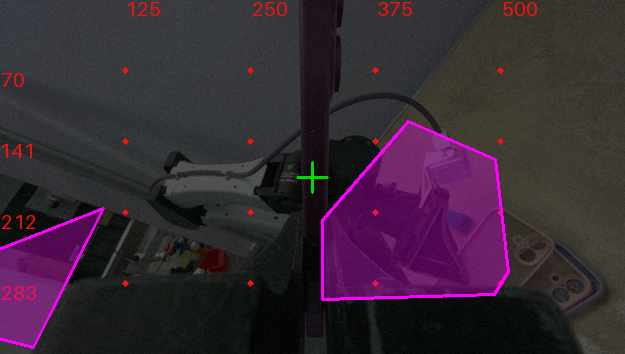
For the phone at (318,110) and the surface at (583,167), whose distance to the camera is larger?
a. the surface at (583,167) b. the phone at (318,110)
a. the surface at (583,167)

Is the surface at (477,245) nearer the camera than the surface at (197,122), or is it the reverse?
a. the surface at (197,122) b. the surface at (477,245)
b. the surface at (477,245)

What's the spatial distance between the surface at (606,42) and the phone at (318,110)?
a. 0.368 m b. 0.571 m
b. 0.571 m

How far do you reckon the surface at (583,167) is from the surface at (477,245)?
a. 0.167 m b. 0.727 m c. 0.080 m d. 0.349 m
a. 0.167 m

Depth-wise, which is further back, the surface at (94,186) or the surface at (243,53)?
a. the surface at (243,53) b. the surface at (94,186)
b. the surface at (94,186)

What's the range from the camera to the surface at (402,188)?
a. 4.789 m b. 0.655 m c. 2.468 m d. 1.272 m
b. 0.655 m

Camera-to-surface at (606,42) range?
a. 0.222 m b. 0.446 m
b. 0.446 m

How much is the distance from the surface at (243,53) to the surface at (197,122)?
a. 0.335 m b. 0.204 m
b. 0.204 m

